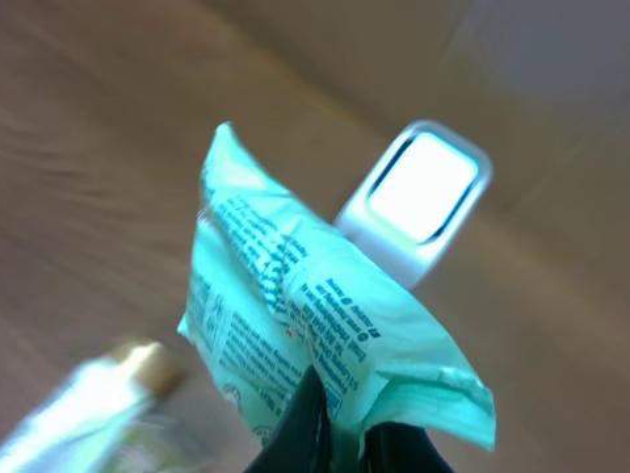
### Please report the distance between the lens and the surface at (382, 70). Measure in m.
0.462

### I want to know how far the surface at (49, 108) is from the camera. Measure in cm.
42.6

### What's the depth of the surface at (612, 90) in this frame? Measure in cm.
32.5

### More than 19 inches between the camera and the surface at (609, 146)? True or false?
false

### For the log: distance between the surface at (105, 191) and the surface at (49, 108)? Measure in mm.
110

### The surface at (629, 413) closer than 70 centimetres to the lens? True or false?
true

